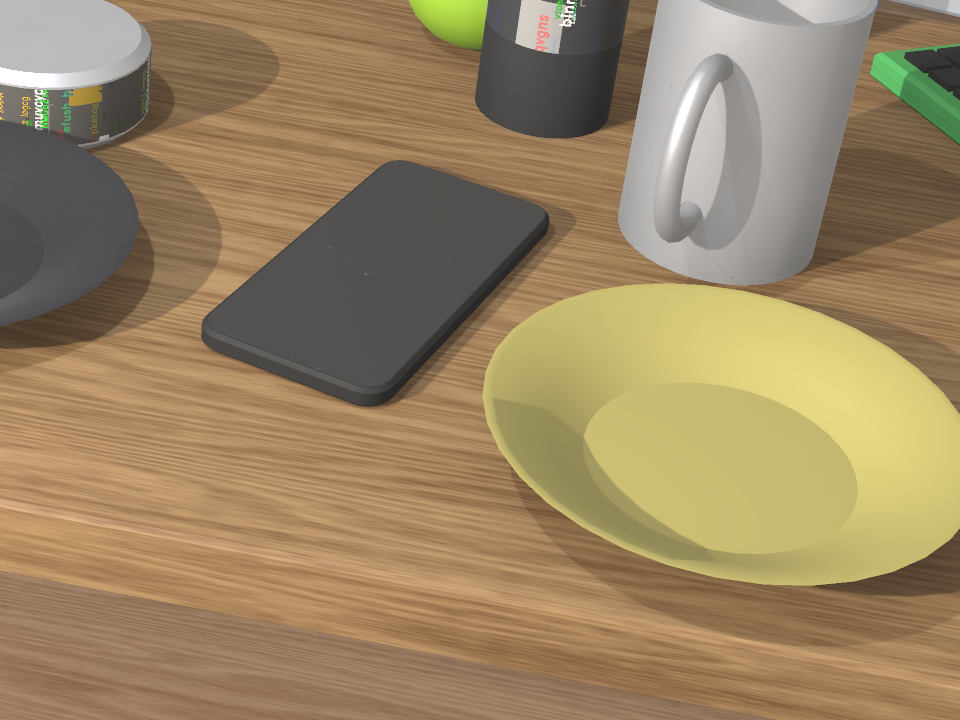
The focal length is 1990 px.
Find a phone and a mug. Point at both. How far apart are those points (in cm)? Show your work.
Phone: pixel (376, 282), depth ≈ 73.1 cm
Mug: pixel (744, 133), depth ≈ 73.9 cm
Offset in the image plane ≈ 14.7 cm
Depth offset = 73.9 - 73.1 = 0.8 cm
Distance = √(offset in the image plane² + depth offset²) = √(14.7² + 0.8²) = 14.7 cm
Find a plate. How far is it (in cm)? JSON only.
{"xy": [728, 433], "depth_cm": 68.7}
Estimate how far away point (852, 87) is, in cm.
75.1
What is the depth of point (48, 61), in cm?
78.4
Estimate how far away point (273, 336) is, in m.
0.694
